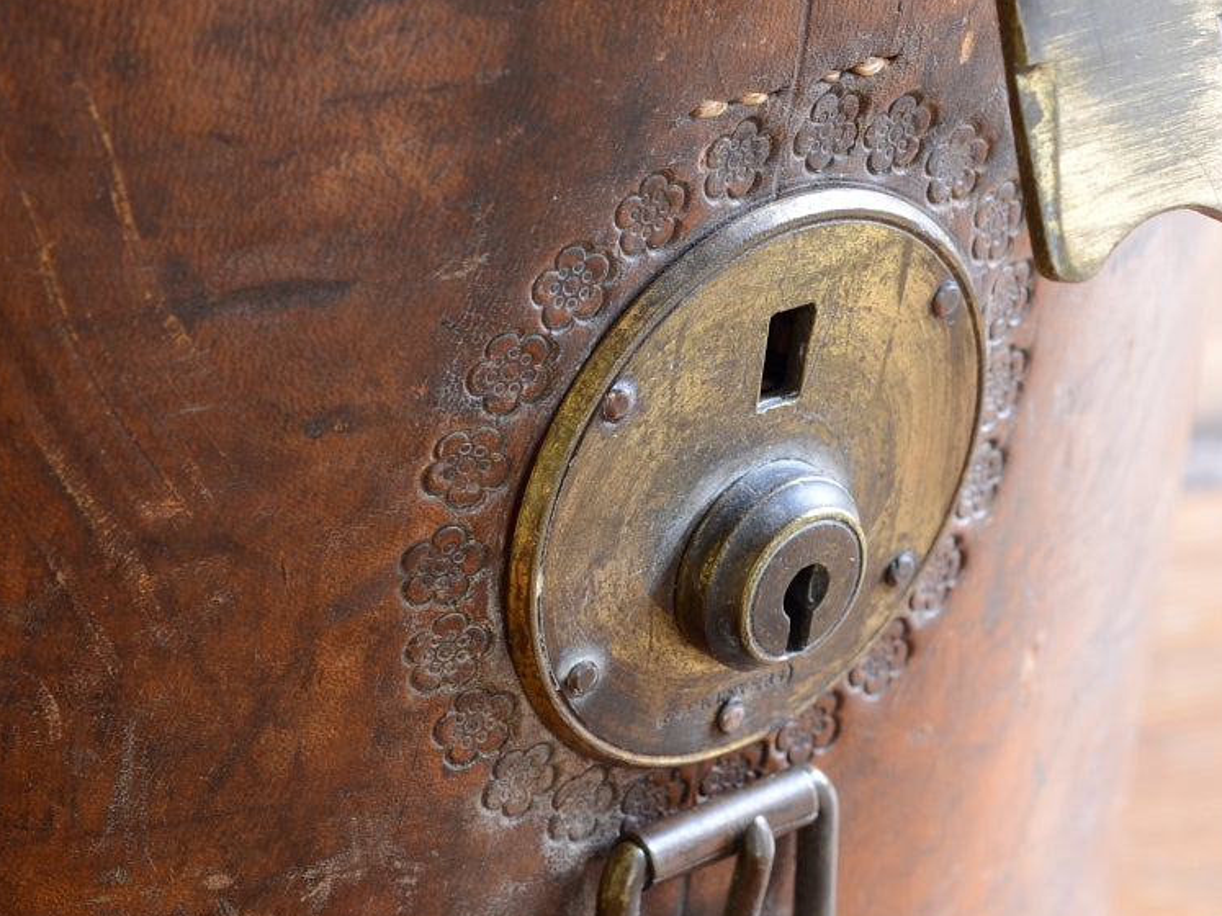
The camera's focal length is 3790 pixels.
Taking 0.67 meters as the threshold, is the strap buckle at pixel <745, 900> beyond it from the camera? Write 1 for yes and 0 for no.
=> 0
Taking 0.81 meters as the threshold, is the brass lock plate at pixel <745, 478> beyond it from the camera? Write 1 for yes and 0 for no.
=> 0
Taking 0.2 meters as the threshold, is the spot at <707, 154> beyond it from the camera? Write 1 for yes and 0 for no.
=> 1
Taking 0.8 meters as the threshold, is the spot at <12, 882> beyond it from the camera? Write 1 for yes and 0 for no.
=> 0
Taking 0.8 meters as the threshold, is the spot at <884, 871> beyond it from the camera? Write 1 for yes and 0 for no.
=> 0
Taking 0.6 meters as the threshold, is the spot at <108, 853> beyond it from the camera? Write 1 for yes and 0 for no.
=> 0
